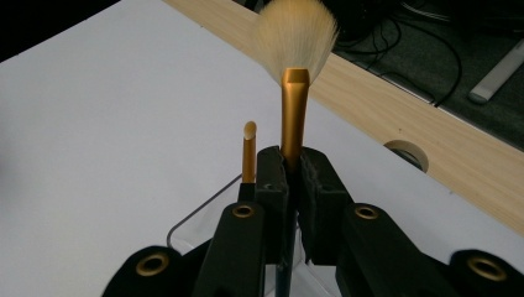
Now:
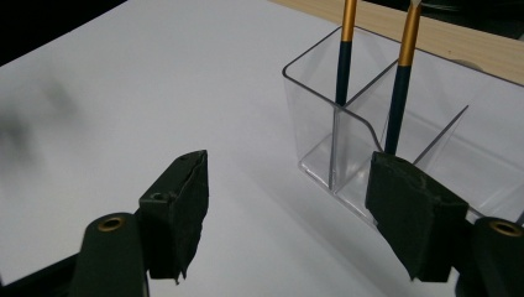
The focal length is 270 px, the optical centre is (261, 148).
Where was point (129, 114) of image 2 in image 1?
[64, 176]
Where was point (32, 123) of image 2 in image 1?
out of view
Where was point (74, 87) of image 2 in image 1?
[14, 131]
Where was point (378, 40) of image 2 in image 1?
hidden
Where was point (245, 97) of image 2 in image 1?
[182, 171]
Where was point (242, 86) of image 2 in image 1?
[182, 156]
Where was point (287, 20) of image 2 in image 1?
[241, 73]
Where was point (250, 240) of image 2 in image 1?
out of view
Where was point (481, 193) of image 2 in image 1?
out of view
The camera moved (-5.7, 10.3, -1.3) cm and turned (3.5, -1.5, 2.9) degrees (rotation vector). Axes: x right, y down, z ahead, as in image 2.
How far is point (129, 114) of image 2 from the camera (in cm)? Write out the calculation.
Same point in image 1: (64, 176)
Lens distortion: small
With the camera's turn undone = (64, 176) rotated by (-3.5, 1.5, -2.9) degrees = (75, 202)
Shift in y = 202 − 114 = 88 px
Pixels from centre = 202 − 148 = 54 px
Depth = (focal length × move down − pixels from centre × move ahead) / shift = (270 × 10.3 − 54 × (-1.3)) / 88 = (2781 − (-70.2)) / 88 = 2851.2 / 88 = 32.4 cm
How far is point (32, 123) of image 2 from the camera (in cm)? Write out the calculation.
Same point in image 1: out of view, so can't triangulate
Estimated depth ≈ 35.3 cm
